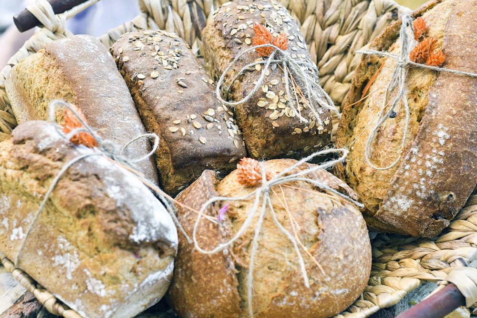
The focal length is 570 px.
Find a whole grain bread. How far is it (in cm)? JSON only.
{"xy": [178, 107], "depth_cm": 54.1}
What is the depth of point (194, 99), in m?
0.55
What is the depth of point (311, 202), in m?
0.47
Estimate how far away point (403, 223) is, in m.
0.52
